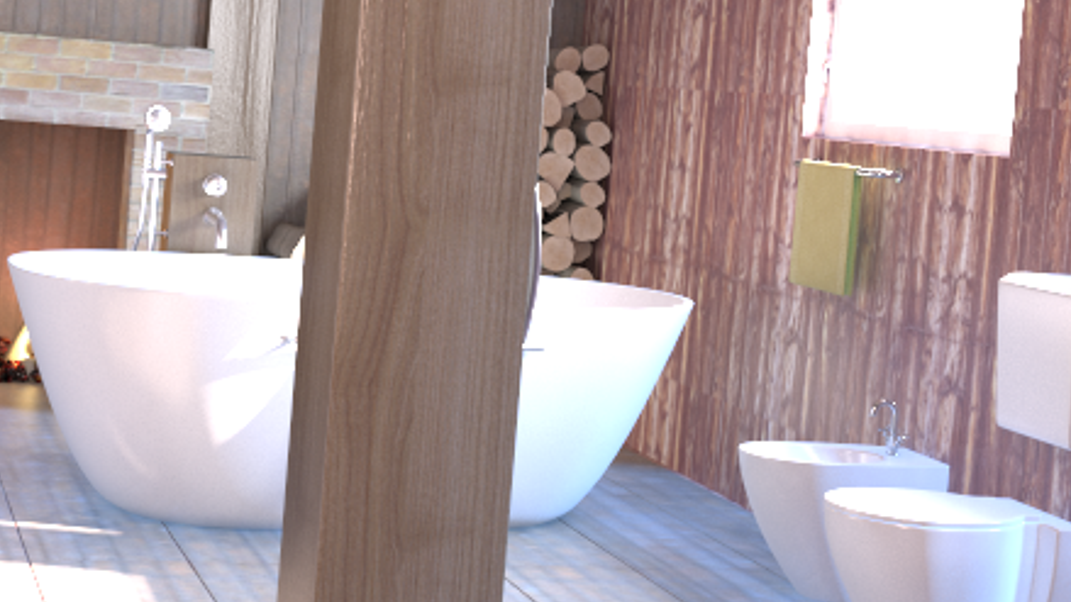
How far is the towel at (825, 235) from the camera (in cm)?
612.7
